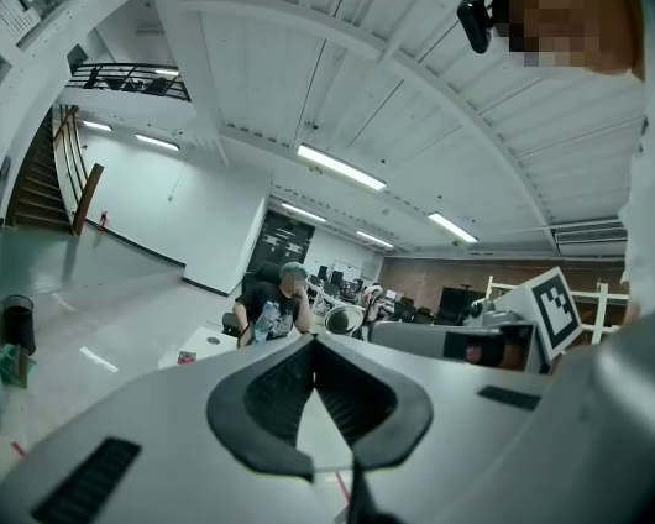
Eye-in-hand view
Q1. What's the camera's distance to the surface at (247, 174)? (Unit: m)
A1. Looks like 3.65 metres.

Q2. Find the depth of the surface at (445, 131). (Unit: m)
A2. Roughly 1.52 metres from the viewpoint.

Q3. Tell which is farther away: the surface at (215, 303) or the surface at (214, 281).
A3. My answer is the surface at (214, 281).

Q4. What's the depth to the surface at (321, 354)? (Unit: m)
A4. About 0.10 metres.

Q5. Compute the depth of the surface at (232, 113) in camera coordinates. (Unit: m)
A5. I'd estimate 2.01 metres.

